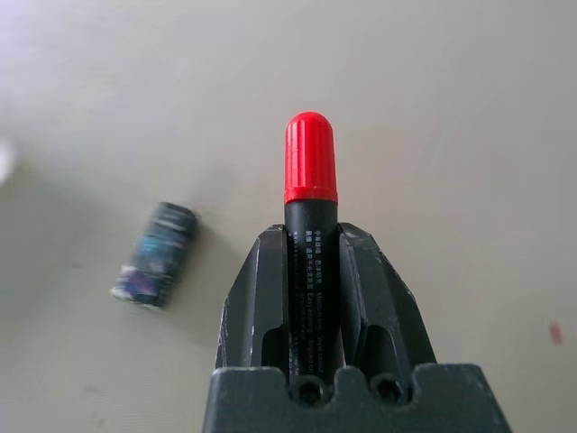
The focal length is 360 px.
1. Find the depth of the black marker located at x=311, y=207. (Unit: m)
0.110 m.
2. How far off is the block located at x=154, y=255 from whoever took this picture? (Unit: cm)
13.9 cm.
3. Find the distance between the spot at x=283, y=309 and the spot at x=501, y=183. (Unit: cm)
13.6 cm.
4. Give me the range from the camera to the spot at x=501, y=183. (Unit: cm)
16.4 cm.
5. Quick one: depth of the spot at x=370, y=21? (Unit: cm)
20.4 cm.
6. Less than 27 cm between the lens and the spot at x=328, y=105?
Yep.
